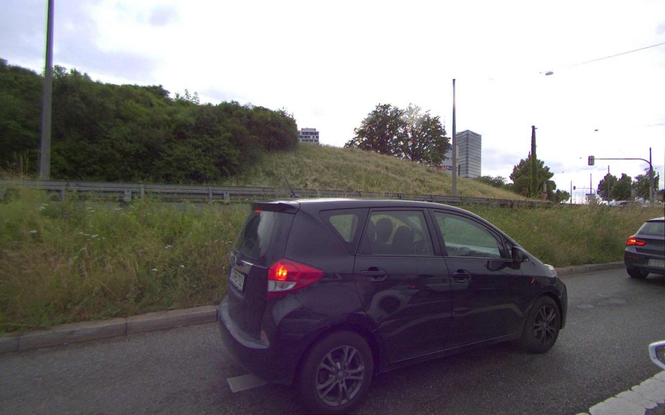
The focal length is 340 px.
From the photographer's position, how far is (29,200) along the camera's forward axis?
5.23m

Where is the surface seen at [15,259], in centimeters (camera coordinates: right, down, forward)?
(-421, 62, 450)

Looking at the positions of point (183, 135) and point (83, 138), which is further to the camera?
point (183, 135)

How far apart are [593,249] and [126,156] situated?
72.0ft

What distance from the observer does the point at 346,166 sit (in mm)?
31695

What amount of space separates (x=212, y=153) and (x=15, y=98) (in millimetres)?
9939

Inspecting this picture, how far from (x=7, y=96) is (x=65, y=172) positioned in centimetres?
415

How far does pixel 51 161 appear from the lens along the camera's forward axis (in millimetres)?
18008

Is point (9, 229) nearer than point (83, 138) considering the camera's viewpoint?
Yes

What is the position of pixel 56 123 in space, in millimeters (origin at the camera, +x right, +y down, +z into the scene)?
(-14775, -4413, 18112)

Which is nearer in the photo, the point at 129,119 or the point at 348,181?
the point at 129,119

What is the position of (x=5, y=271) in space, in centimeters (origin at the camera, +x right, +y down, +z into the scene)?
(-388, 70, 402)

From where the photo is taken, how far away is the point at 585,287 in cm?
652

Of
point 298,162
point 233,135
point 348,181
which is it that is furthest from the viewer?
point 298,162

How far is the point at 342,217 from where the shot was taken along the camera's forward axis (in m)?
2.75

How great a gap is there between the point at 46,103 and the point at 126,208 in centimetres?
1553

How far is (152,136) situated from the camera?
1996 cm

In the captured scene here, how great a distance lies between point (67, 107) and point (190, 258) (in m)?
17.7

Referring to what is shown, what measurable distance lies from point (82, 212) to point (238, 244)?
16.8 feet

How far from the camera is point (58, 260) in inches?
185

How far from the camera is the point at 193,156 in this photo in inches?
862

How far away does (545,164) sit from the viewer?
7174 centimetres

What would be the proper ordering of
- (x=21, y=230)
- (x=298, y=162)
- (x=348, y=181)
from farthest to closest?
1. (x=298, y=162)
2. (x=348, y=181)
3. (x=21, y=230)
